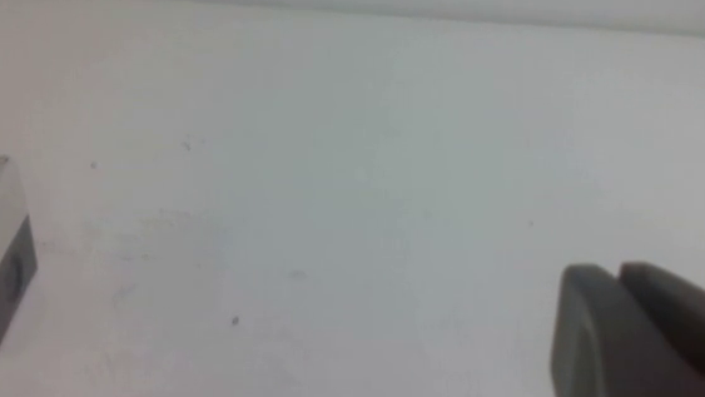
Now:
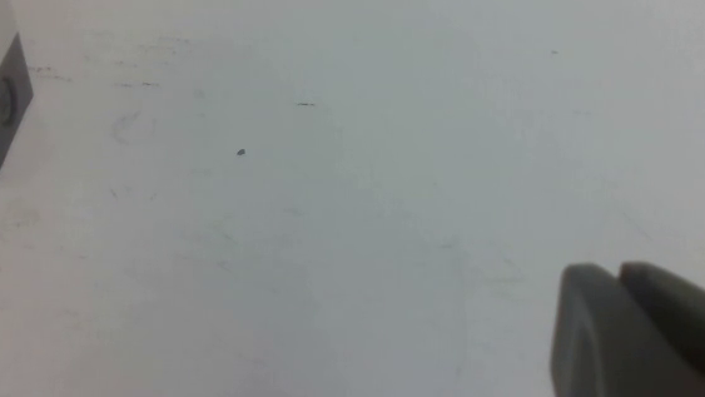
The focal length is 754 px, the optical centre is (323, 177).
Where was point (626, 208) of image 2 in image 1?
hidden
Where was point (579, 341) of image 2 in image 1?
on the gripper
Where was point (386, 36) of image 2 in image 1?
[368, 208]
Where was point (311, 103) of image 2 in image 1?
[296, 273]
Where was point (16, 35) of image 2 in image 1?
[26, 217]
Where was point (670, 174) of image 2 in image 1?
hidden
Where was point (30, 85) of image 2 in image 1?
[35, 260]
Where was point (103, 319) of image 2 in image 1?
out of view
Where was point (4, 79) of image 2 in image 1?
[12, 258]
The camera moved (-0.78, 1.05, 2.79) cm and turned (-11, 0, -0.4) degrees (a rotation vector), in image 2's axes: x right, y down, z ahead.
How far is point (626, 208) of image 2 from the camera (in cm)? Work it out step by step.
Match in image 1: hidden, so can't triangulate
Depth by eye: about 32.0 cm
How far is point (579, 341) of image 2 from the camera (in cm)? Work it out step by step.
Match in image 1: it moves with the camera, so can't triangulate
Depth by eye: about 9.8 cm
